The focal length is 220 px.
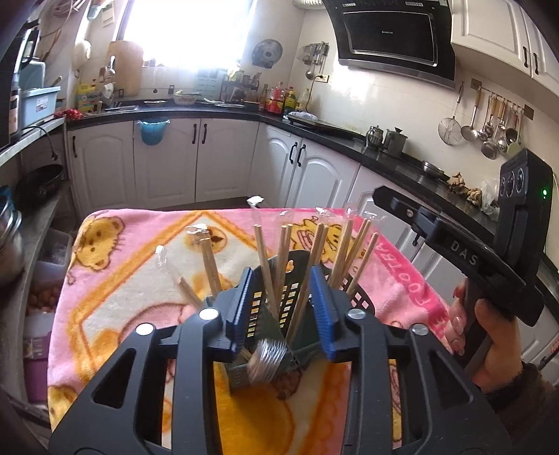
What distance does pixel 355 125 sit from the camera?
139.1 cm

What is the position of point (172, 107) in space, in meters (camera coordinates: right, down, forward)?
(-0.672, -0.724, 1.092)

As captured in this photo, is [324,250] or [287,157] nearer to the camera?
[324,250]

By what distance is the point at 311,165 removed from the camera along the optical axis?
3.555 ft

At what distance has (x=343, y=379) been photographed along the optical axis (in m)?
0.24

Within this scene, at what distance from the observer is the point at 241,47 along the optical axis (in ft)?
4.64

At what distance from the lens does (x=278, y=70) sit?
1669mm

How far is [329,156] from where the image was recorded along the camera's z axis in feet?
3.21

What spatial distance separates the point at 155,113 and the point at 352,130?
1.32 metres

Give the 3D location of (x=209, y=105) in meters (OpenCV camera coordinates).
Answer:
(-0.493, -0.834, 1.318)

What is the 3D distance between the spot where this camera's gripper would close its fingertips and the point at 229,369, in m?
0.10

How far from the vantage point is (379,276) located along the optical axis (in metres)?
0.45

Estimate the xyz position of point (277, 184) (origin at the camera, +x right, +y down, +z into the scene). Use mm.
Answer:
(-11, -240, 1347)

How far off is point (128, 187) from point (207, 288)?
44.69 inches

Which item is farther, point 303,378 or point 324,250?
point 324,250

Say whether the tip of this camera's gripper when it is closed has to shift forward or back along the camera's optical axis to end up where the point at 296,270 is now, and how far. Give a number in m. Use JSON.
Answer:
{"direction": "forward", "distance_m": 0.093}

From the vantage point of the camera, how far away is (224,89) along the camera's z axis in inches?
59.65

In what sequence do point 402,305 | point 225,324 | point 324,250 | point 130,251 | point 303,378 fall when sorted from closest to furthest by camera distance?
point 225,324, point 303,378, point 130,251, point 402,305, point 324,250

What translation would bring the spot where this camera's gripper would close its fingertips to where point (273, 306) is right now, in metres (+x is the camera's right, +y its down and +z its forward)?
(-0.006, 0.047, 0.072)

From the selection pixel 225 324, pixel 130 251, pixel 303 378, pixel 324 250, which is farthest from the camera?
pixel 324 250

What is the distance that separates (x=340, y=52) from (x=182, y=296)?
5.771 ft

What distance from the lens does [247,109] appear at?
1432 mm

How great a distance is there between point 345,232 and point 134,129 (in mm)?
1216

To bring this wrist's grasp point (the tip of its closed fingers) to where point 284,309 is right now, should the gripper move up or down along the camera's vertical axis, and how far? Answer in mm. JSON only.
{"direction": "down", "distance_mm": 73}

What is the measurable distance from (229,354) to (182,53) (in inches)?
77.65

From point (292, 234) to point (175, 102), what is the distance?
1.44 meters

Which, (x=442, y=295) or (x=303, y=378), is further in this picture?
(x=442, y=295)
